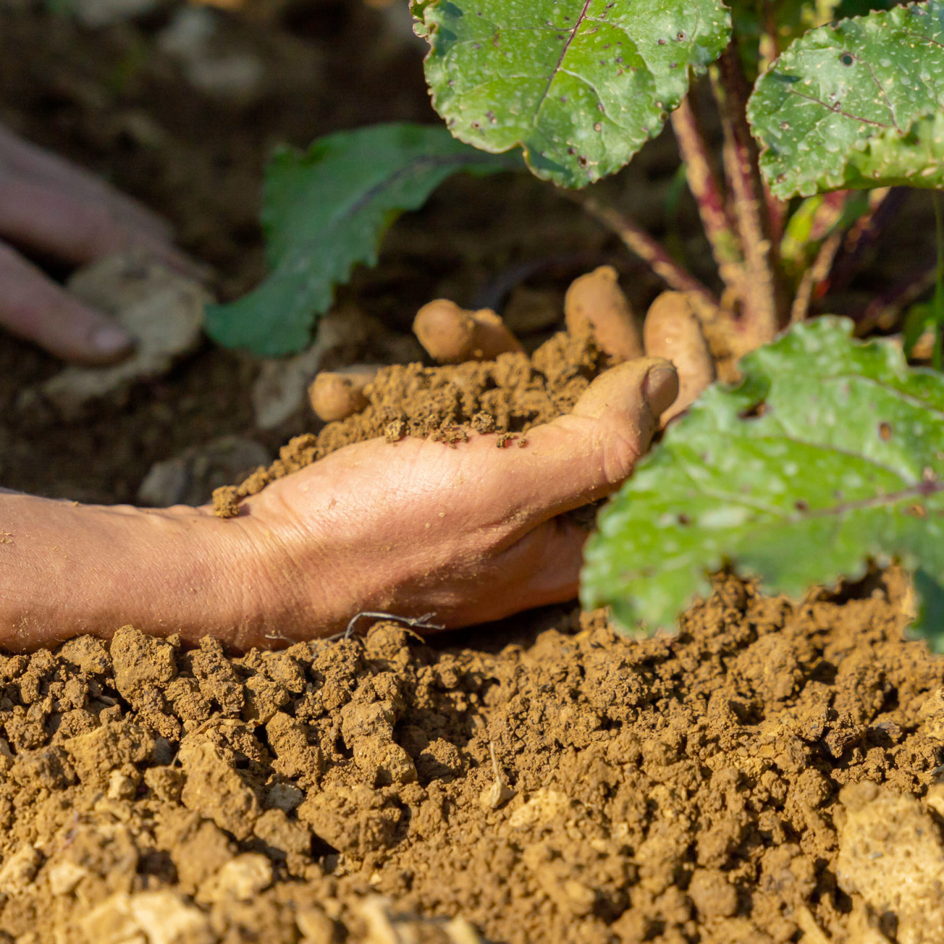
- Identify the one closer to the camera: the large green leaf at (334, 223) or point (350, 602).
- Point (350, 602).
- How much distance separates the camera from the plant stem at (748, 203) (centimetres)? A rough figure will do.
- Approx. 40 cm.
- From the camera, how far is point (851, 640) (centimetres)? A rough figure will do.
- Approx. 36 cm.
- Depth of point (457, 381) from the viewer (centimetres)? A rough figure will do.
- Approx. 37 cm.
